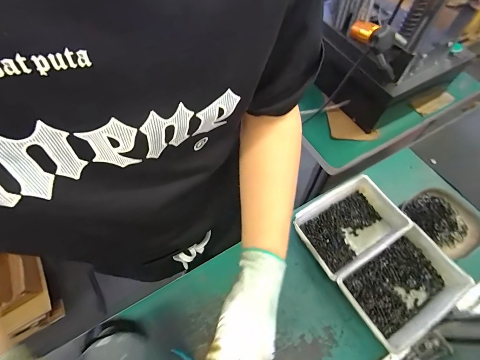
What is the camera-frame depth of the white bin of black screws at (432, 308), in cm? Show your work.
Edges: (369, 328), (452, 260)
Actual size across the view ≈ 19.6 cm
Apparent size = √((452 − 369)² + (328 − 260)²) = 107 px
Focal length ≈ 270 px
Depth = focal length × actual size / apparent size = 270 × 19.6 / 107 = 49.5 cm
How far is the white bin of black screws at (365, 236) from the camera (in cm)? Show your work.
Edges: (310, 253), (387, 197)
Actual size across the view ≈ 19.5 cm
Apparent size = √((387 − 310)² + (253 − 197)²) = 95 px
Depth = focal length × actual size / apparent size = 270 × 19.5 / 95 = 55.4 cm
